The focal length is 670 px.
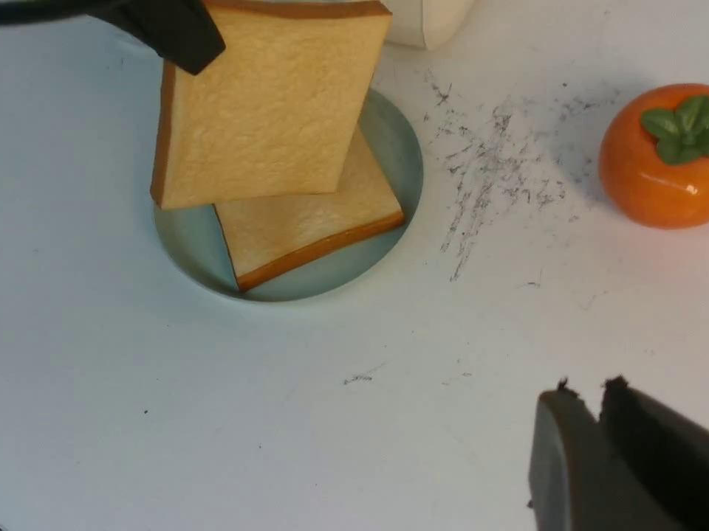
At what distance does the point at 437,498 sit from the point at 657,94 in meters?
0.260

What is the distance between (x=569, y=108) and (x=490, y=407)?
8.72 inches

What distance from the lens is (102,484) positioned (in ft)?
1.268

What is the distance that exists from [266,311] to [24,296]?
0.175 metres

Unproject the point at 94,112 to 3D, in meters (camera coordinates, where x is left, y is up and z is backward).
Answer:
(0.208, 0.123, -0.533)

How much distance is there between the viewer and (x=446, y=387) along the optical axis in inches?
15.24

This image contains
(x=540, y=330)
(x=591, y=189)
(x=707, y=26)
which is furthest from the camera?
(x=707, y=26)

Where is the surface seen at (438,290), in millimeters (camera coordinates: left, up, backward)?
(-52, -16, -418)

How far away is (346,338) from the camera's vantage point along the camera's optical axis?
410 millimetres

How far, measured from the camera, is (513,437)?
36.9 centimetres

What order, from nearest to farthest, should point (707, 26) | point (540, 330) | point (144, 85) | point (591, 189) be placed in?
1. point (540, 330)
2. point (591, 189)
3. point (707, 26)
4. point (144, 85)

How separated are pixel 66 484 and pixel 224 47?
0.268 meters

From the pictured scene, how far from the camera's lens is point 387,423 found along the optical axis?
381mm

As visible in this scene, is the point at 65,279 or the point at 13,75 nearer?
the point at 65,279

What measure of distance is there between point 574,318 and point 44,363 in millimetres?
334

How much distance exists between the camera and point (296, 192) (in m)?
0.412

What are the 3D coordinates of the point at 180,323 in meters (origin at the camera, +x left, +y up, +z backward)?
(0.113, -0.038, -0.430)

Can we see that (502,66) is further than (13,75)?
No

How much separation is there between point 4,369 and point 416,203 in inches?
11.46

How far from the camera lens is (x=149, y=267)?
45.5 centimetres

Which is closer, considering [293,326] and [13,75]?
[293,326]

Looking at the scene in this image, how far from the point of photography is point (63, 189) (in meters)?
0.498

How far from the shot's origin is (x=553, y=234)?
426 mm
